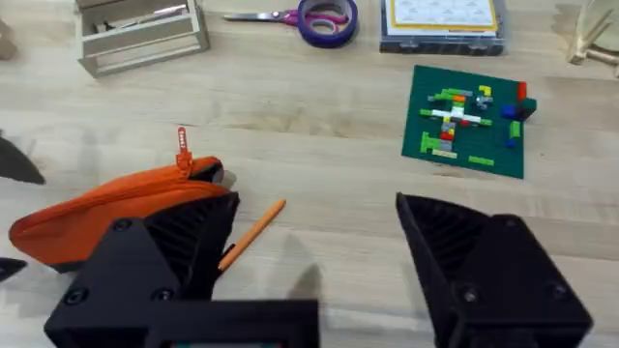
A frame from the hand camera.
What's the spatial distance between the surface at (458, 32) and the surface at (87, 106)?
0.570 m
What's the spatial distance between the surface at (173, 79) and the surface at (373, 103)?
0.312 m
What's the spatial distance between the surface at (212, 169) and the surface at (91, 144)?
0.213 m
